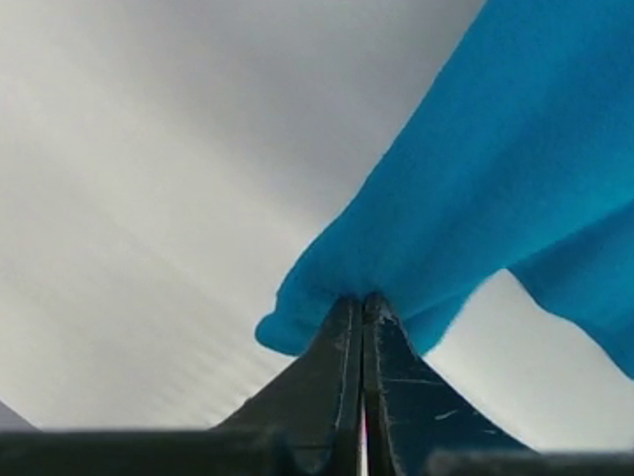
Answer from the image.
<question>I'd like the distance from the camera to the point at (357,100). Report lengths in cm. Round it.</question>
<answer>21 centimeters</answer>
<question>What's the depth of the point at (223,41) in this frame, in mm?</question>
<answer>212 millimeters</answer>
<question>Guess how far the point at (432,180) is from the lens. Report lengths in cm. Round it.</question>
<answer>17 centimeters</answer>
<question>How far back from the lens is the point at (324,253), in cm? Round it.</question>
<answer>17 centimeters</answer>
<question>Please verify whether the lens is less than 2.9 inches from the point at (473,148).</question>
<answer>no</answer>
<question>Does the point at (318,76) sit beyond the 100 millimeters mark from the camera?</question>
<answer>yes</answer>
